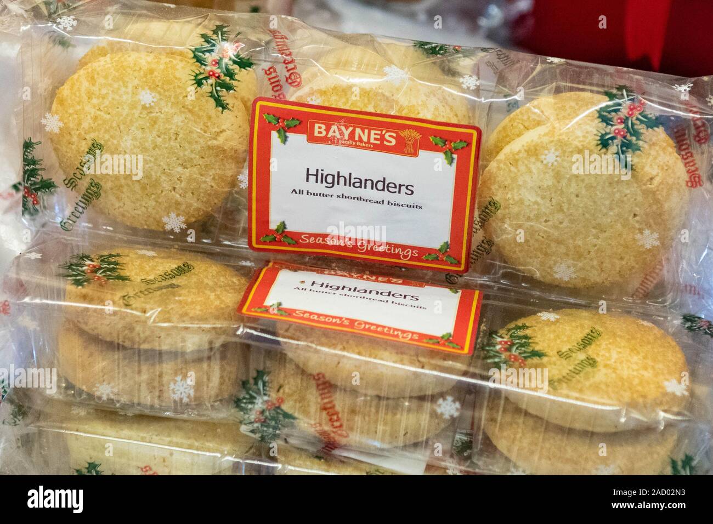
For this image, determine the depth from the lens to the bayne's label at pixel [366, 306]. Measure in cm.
Depth: 28.2cm.

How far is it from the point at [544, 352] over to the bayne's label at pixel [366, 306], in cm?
It's about 5.5cm.

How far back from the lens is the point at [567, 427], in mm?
I'd say 266mm.

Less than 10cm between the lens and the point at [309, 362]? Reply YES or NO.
NO

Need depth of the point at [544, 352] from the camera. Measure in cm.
About 27.4cm.

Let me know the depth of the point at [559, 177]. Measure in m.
The depth is 0.278m.

